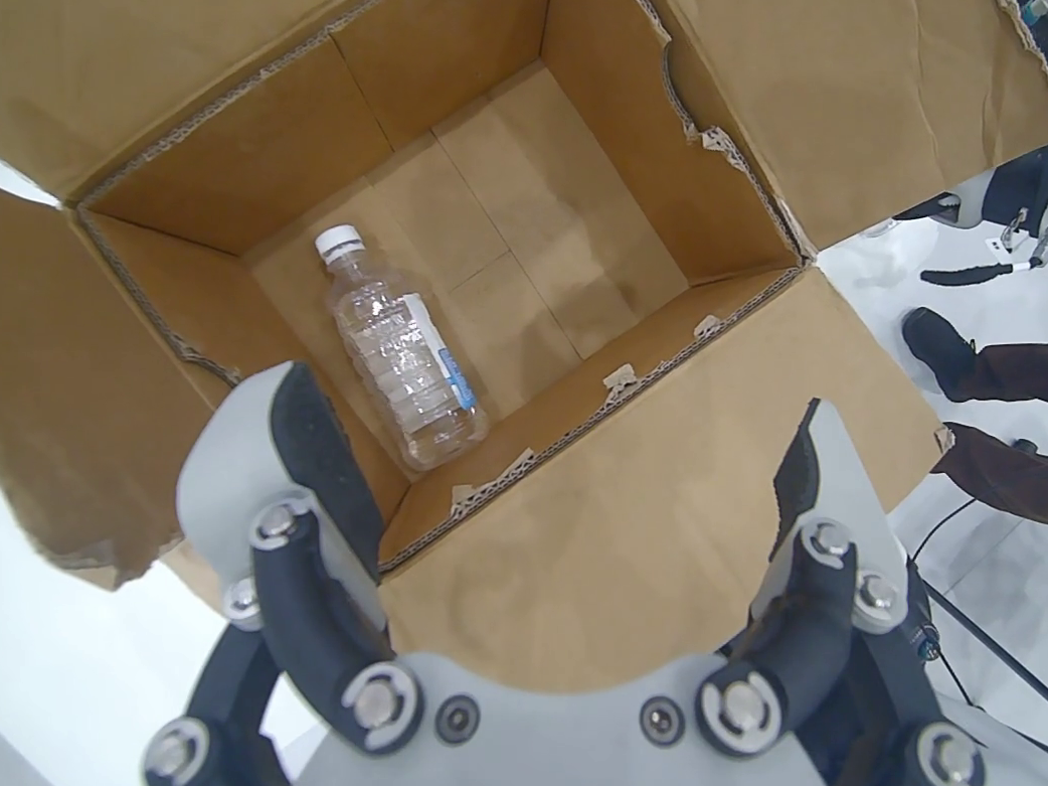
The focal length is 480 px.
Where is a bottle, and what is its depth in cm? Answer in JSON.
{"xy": [400, 355], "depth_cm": 33.8}
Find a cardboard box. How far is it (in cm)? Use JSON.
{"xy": [605, 109], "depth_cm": 34.3}
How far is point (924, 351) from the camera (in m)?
1.124
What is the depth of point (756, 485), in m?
0.243
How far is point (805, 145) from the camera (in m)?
0.241
